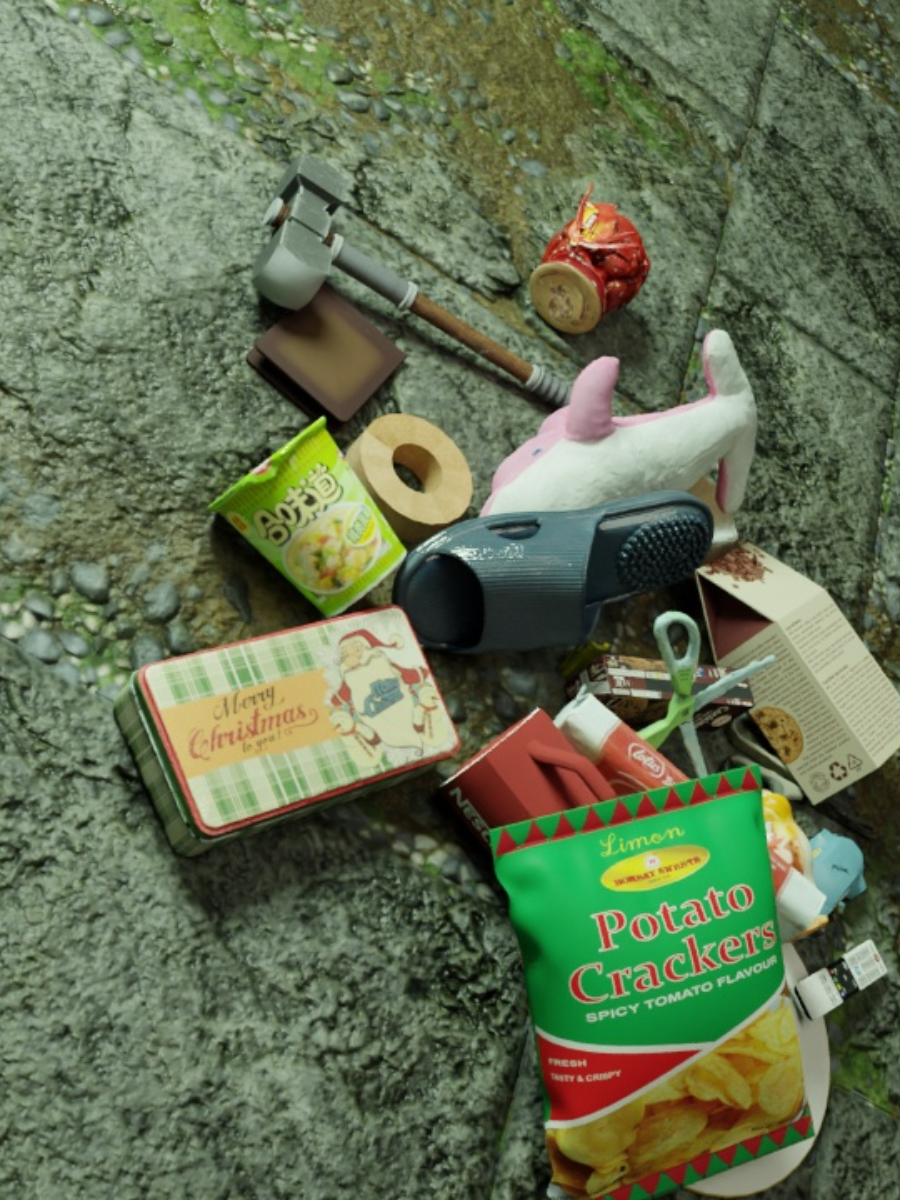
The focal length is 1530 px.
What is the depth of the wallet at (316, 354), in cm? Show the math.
Endpoints: (282, 314), (372, 397)
Actual span ~ 9.2 cm
Apparent span = sqrt((372 - 282)**2 + (397 - 314)**2) = 122 px
Distance from the camera = focal length * actual span / apparent span = 1530 * 9.2 / 122 = 115.4 cm
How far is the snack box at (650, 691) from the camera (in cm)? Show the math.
Endpoints: (569, 686), (752, 706)
Actual span ~ 13.9 cm
Apparent span = sqrt((752 - 569)**2 + (706 - 686)**2) = 184 px
Distance from the camera = focal length * actual span / apparent span = 1530 * 13.9 / 184 = 115.6 cm
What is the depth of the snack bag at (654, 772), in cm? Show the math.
Endpoints: (566, 703), (817, 927)
Actual span ~ 23.4 cm
Apparent span = sqrt((817 - 566)**2 + (927 - 703)**2) = 336 px
Distance from the camera = focal length * actual span / apparent span = 1530 * 23.4 / 336 = 106.6 cm
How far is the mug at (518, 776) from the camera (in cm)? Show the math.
Endpoints: (478, 836), (580, 753)
Actual span ~ 8.7 cm
Apparent span = sqrt((580 - 478)**2 + (836 - 753)**2) = 132 px
Distance from the camera = focal length * actual span / apparent span = 1530 * 8.7 / 132 = 100.8 cm
